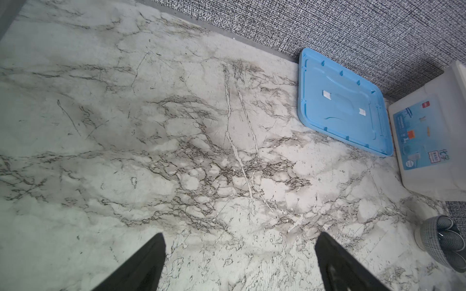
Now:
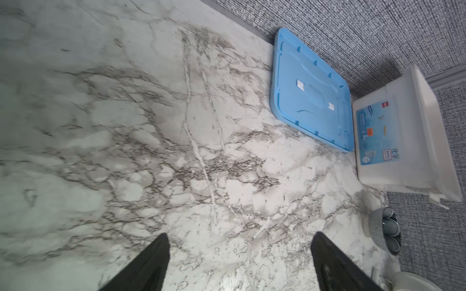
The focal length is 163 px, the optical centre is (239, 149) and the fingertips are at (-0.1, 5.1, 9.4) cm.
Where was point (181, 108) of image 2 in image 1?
[224, 121]
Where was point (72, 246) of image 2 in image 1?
[156, 217]
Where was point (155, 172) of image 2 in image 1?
[206, 169]
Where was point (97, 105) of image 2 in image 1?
[169, 122]
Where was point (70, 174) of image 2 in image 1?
[155, 169]
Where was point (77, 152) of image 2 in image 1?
[158, 154]
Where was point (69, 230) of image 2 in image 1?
[154, 206]
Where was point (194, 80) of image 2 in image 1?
[232, 99]
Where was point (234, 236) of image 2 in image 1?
[270, 227]
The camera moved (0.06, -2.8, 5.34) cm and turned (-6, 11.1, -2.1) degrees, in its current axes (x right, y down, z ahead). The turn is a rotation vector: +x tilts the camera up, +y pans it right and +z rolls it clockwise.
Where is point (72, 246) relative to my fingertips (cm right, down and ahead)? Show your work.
In image 1: (156, 217)
Lens distortion: small
With the camera's turn undone = (156, 217) rotated by (6, -11.1, 2.1) degrees = (113, 201)
Shift in y = 201 - 246 = -45 px
Pixels from centre = 201 - 149 = 52 px
Depth = (focal length · move down - pixels from centre · move ahead) / shift = (163 · (-2.8) - 52 · 5.34) / (-45) = (-456.4 - 277.68) / (-45) = -734.08 / (-45) = 16.3 cm
Right of the camera ≈ -16.8 cm
Down from the camera ≈ 9.0 cm
Offset = (right, down, depth) - fingertips = (-16.8, 9.0, 16.3) - (-0.1, 5.1, 9.4) = (-16.7, 3.9, 6.9) cm
Between the fingers? no
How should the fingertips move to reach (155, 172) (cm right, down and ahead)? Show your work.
In image 1: (206, 169)
Lens distortion: small
With the camera's turn undone = (206, 169) rotated by (6, -11.1, 2.1) degrees = (171, 151)
Shift in y = 151 - 172 = -21 px
Pixels from centre = 151 - 149 = 2 px
Depth = (focal length · move down - pixels from centre · move ahead) / shift = (163 · (-2.8) - 2 · 5.34) / (-21) = (-456.4 - 10.68) / (-21) = -467.08 / (-21) = 22.2 cm
Right of the camera ≈ -11.6 cm
Down from the camera ≈ 2.9 cm
Offset = (right, down, depth) - fingertips = (-11.6, 2.9, 22.2) - (-0.1, 5.1, 9.4) = (-11.5, -2.2, 12.8) cm
Between the fingers? no
